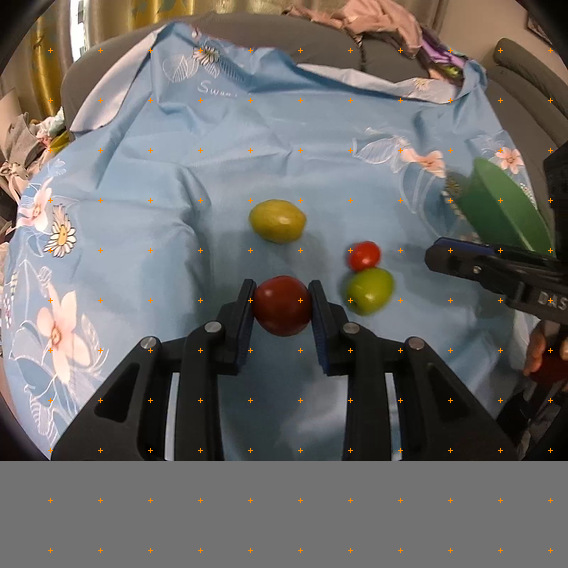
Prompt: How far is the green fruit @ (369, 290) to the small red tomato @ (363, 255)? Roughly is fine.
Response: 3 cm.

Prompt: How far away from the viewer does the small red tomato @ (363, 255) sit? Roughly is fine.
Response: 16 cm.

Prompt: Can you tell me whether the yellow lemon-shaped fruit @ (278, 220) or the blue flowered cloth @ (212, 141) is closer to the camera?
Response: The yellow lemon-shaped fruit.

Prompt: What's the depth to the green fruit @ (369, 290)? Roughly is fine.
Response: 14 cm.

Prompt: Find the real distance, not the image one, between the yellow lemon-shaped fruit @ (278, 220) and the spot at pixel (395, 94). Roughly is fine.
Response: 55 cm.

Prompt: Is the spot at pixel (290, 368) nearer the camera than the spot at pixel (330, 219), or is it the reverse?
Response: The spot at pixel (290, 368).

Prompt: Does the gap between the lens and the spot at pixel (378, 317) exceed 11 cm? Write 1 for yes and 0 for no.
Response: 1

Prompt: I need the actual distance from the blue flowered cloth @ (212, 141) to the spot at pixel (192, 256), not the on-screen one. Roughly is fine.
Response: 15 cm.

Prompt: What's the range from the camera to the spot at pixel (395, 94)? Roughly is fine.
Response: 44 cm.

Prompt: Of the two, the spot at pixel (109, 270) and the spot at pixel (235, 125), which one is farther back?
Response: The spot at pixel (235, 125).

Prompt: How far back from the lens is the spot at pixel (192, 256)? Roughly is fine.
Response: 14 cm.

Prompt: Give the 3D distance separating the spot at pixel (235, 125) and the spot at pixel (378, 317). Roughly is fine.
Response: 25 cm.

